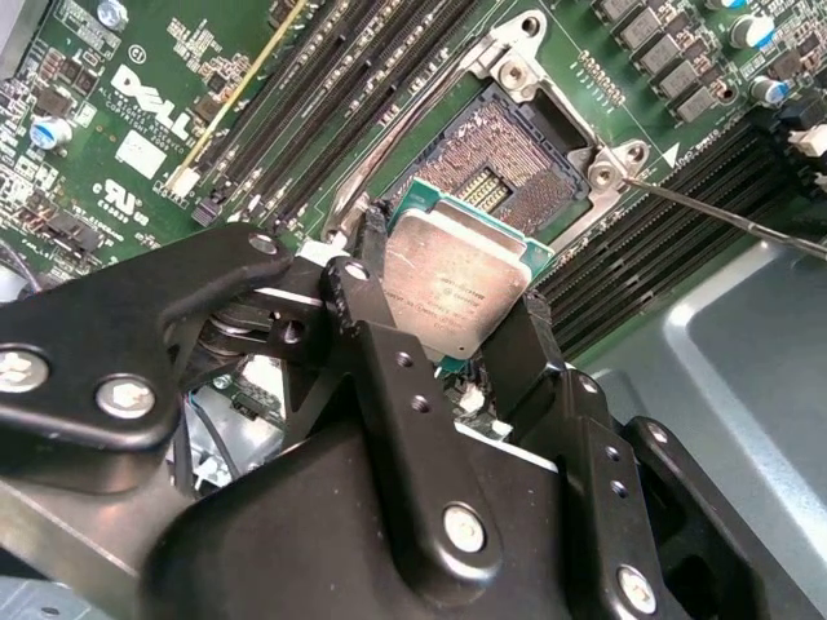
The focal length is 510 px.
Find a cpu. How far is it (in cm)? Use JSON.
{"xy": [439, 266], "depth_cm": 14.2}
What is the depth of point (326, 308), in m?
0.109
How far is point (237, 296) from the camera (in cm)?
10.0
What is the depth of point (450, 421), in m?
0.079
